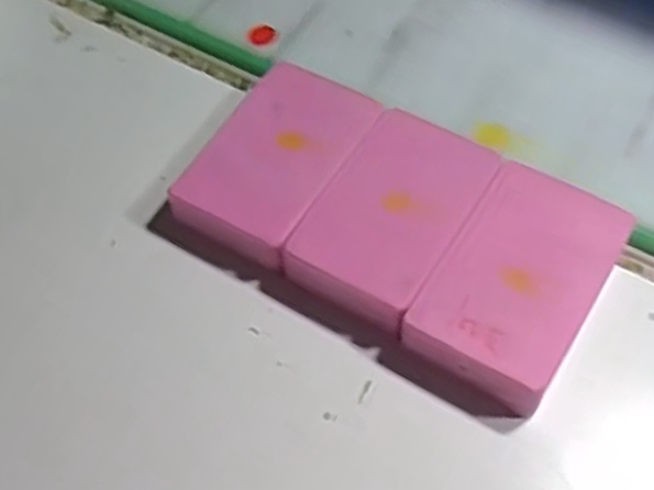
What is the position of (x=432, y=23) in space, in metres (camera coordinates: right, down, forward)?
(0.040, -0.084, 0.326)

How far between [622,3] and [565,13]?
0.078 feet

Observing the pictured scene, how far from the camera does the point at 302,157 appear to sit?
278 mm

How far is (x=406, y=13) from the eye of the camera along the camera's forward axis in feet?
1.082

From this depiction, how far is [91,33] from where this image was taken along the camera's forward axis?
33.9 cm

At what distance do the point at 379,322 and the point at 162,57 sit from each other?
0.148 m

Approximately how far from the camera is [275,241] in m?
0.261

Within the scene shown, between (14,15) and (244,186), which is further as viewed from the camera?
(14,15)

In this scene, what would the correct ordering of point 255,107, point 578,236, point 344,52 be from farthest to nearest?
1. point 344,52
2. point 255,107
3. point 578,236

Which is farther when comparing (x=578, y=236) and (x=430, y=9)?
(x=430, y=9)

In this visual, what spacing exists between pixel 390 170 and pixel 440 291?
4.7 centimetres

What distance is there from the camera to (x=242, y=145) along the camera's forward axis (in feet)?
0.919

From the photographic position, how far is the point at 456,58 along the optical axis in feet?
1.032

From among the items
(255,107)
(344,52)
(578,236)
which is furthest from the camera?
(344,52)

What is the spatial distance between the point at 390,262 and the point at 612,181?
0.084 meters

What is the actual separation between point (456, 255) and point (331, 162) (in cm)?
5.3

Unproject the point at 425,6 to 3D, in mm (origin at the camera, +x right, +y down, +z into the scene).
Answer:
(38, -92, 331)

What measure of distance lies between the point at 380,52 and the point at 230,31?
58mm

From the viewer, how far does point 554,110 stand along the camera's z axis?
0.300 meters

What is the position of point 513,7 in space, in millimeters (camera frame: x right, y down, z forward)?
(72, -91, 328)

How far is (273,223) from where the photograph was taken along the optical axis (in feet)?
0.867

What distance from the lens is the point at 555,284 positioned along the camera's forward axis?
0.816 feet

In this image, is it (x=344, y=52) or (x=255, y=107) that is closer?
(x=255, y=107)
